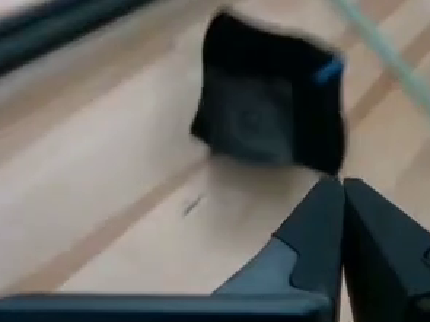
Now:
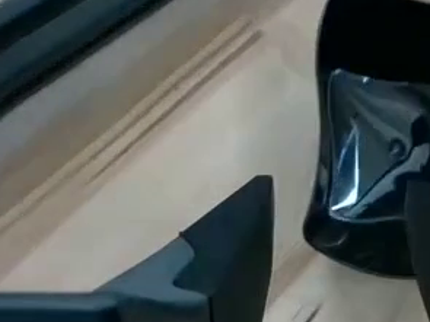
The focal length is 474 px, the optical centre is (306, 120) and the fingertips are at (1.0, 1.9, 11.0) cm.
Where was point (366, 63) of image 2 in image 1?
[235, 65]
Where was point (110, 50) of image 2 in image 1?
[61, 51]
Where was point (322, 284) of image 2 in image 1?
[204, 184]
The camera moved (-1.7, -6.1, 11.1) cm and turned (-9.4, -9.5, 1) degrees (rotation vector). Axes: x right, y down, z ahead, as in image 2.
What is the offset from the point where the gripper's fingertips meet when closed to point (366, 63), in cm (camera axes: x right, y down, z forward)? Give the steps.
Match in image 1: (235, 65)
Lens distortion: small
With the camera's turn undone = (235, 65) rotated by (9.4, 9.5, -1) degrees = (312, -15)
Disparity in y = -15 - 63 = -78 px
Pixels from centre = -15 - 120 = -135 px
Depth = (focal length * move down - pixels from centre * move ahead) / disparity = (474 * (-6.1) - (-135) * 11.1) / (-78) = (-2891.4 - (-1498.5)) / (-78) = -1392.9 / (-78) = 17.9 cm
Right of the camera = (x - centre x) * depth / focal length = (366 - 306) * 17.9 / 474 = 2.3 cm
Down from the camera = (y - centre y) * depth / focal length = (63 - 120) * 17.9 / 474 = -2.2 cm
Offset = (right, down, depth) - fingertips = (2.3, -2.2, 17.9) - (1.0, 1.9, 11.0) = (1.3, -4.1, 6.9) cm
Between the fingers? no
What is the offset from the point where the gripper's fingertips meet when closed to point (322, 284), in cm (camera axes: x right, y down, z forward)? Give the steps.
Match in image 1: (204, 184)
Lens distortion: small
With the camera's turn undone = (204, 184) rotated by (9.4, 9.5, -1) degrees = (285, 106)
Disparity in y = 106 - 284 = -178 px
Pixels from centre = 106 - 120 = -14 px
Depth = (focal length * move down - pixels from centre * move ahead) / disparity = (474 * (-6.1) - (-14) * 11.1) / (-178) = (-2891.4 - (-155.4)) / (-178) = -2736 / (-178) = 15.4 cm
Right of the camera = (x - centre x) * depth / focal length = (322 - 306) * 15.4 / 474 = 0.5 cm
Down from the camera = (y - centre y) * depth / focal length = (284 - 120) * 15.4 / 474 = 5.3 cm
Offset = (right, down, depth) - fingertips = (0.5, 5.3, 15.4) - (1.0, 1.9, 11.0) = (-0.5, 3.4, 4.4) cm
Between the fingers? no
